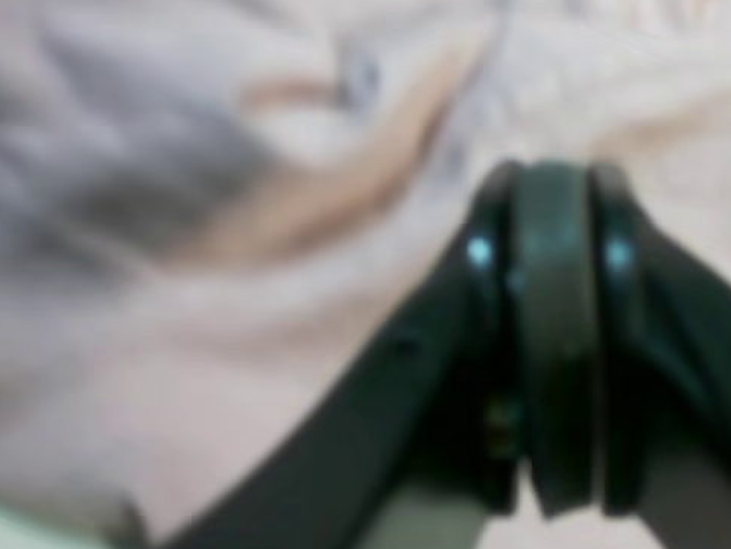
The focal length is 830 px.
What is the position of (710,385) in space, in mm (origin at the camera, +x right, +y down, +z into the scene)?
(32, 11, 74)

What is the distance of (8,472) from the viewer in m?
0.195

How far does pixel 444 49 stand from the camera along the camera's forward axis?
0.698 feet

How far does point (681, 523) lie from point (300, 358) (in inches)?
5.04

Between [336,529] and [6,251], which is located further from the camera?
[6,251]

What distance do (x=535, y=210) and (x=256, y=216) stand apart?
0.115 metres

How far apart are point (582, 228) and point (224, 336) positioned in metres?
0.125

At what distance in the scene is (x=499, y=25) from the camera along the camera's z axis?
217 millimetres

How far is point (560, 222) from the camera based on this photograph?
0.304ft

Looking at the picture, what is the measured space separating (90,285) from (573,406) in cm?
13.7

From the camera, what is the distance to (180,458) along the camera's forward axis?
0.652ft

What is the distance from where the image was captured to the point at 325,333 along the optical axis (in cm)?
20.4

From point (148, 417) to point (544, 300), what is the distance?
13.1 centimetres

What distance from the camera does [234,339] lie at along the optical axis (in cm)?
20.3

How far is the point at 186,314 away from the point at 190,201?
0.025 meters

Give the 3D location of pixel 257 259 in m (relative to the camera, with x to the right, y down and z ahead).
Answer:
(-0.023, -0.003, 0.205)

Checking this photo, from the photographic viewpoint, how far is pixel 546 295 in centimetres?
9.0

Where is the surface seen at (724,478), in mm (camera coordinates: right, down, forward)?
(32, 19, 70)

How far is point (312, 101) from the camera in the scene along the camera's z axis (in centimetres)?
20.7
